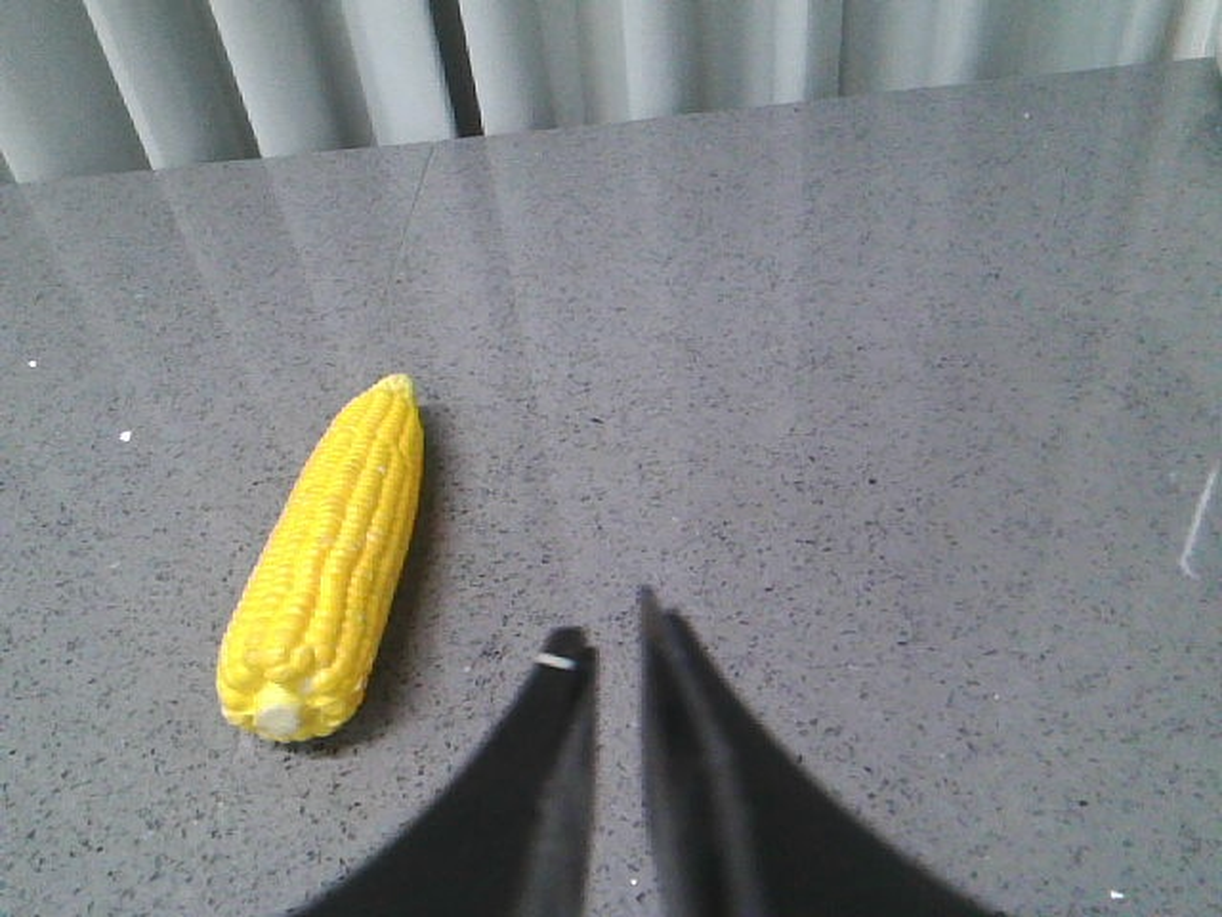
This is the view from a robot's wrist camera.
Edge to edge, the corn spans 46 mm.
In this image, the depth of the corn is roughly 294 mm.
